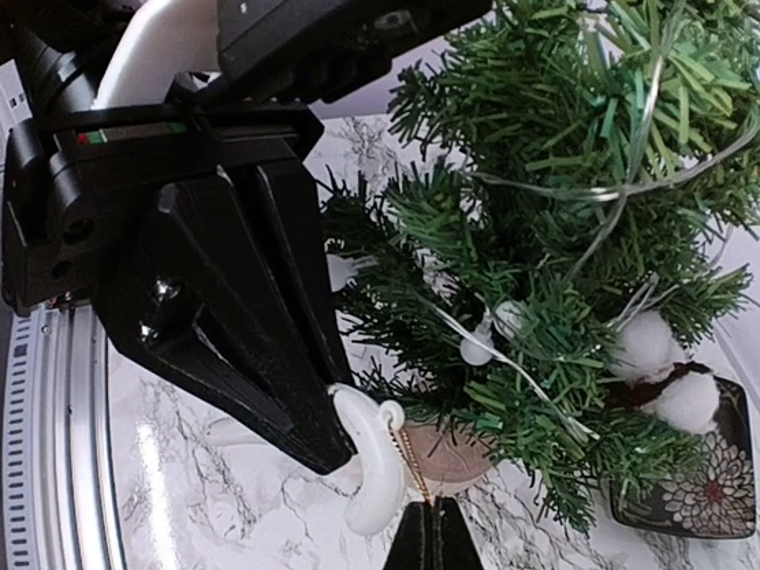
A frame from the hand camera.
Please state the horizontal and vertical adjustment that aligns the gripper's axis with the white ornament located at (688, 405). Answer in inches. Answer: right by 4.9, then down by 2.0
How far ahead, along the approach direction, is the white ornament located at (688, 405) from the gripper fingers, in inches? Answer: 3.5
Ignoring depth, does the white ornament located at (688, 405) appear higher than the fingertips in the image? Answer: yes
